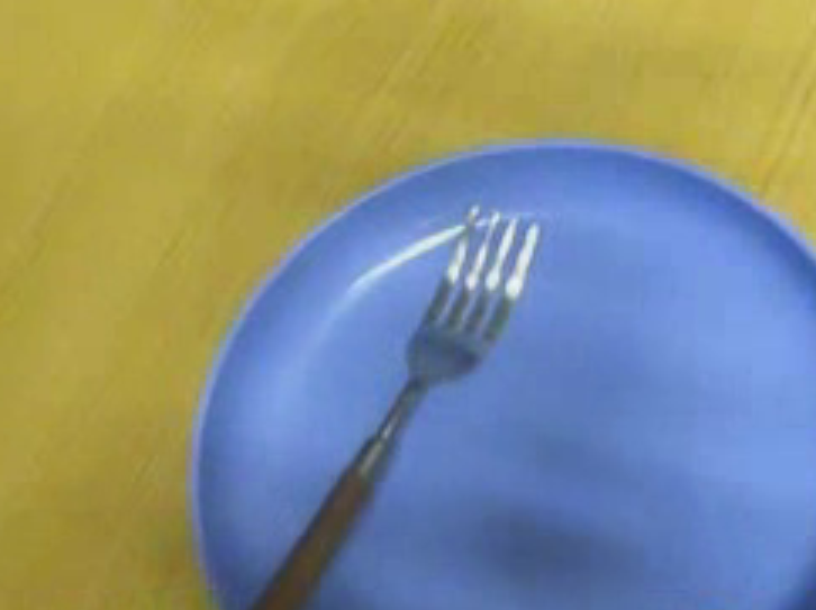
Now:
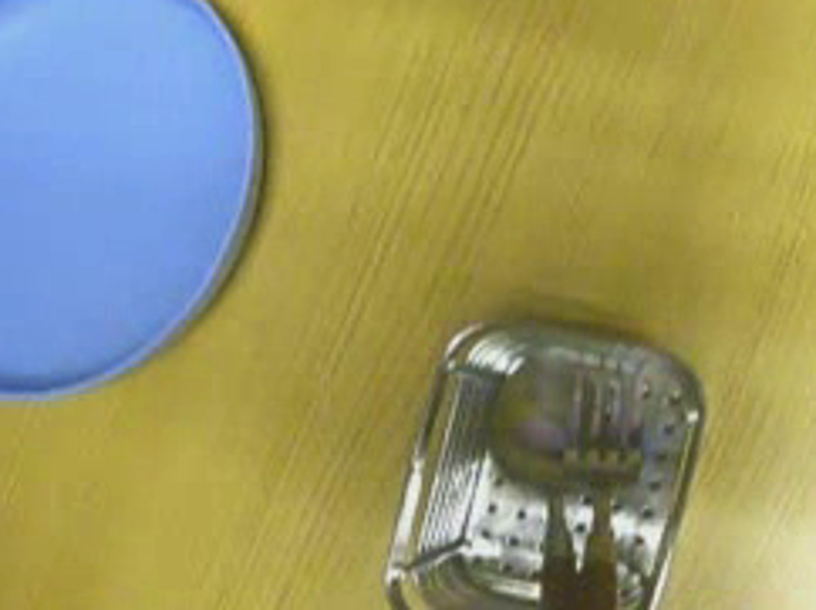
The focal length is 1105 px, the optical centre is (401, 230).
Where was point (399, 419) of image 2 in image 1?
out of view
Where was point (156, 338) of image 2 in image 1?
out of view
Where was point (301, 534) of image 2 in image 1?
out of view
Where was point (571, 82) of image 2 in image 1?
out of view
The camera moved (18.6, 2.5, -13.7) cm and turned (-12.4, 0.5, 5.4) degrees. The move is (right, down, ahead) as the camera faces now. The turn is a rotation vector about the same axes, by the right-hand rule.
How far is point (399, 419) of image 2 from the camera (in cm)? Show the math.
Match in image 1: out of view, so can't triangulate
Depth by eye: about 39.8 cm
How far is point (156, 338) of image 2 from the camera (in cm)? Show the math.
Match in image 1: out of view, so can't triangulate
Depth by eye: about 41.4 cm
